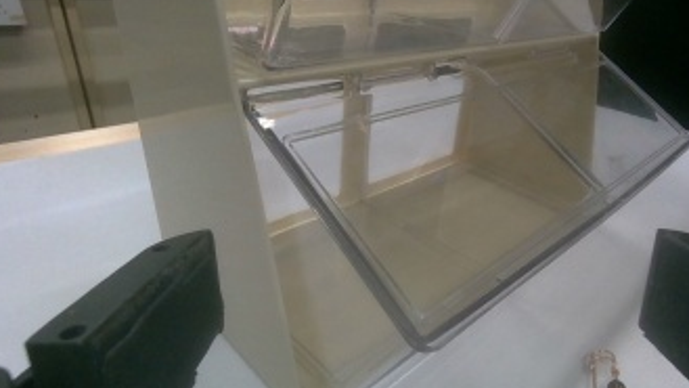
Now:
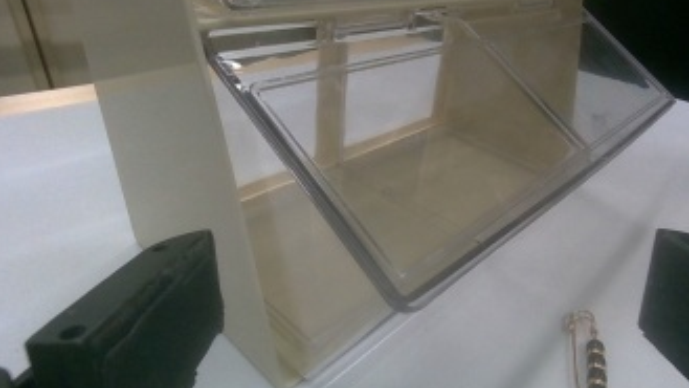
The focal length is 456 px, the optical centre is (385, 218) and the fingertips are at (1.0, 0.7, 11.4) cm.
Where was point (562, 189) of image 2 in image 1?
[581, 229]
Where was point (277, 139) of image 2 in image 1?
[303, 183]
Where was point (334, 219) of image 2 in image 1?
[355, 258]
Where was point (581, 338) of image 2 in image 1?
[602, 377]
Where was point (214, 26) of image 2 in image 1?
[252, 84]
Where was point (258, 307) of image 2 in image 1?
[285, 342]
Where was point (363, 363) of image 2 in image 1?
out of view
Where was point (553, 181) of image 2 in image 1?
[573, 221]
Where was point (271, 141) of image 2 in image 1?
[298, 185]
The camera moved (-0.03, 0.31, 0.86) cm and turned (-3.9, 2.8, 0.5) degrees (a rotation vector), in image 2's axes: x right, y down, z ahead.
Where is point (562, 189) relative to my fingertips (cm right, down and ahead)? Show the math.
Same point in image 1: (581, 229)
Lens distortion: small, but the parallax is too slight for a reliable depth
Depth by eye: about 17.5 cm
Right of the camera = (x - centre x) * depth / focal length = (562 - 385) * 17.5 / 456 = 6.8 cm
Down from the camera = (y - centre y) * depth / focal length = (189 - 218) * 17.5 / 456 = -1.1 cm
From the fingertips = (right, down, depth) - fingertips = (6.8, -1.1, 17.5) - (1.0, 0.7, 11.4) = (5.8, -1.8, 6.1) cm
Would closing now pinch that exact spot? no
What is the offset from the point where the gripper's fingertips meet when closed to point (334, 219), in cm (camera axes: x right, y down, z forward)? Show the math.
Same point in image 1: (355, 258)
Lens distortion: small
Without the rotation = (355, 258) rotated by (3.9, -2.8, -0.5) degrees = (333, 227)
Disparity in y = 227 - 219 = 8 px, too small to triangulate
Depth by eye: about 11.9 cm
Right of the camera = (x - centre x) * depth / focal length = (334 - 385) * 11.9 / 456 = -1.3 cm
Down from the camera = (y - centre y) * depth / focal length = (219 - 218) * 11.9 / 456 = 0.0 cm
From the fingertips = (right, down, depth) - fingertips = (-1.3, 0.0, 11.9) - (1.0, 0.7, 11.4) = (-2.3, -0.7, 0.5) cm
Would closing now pinch that exact spot? maybe
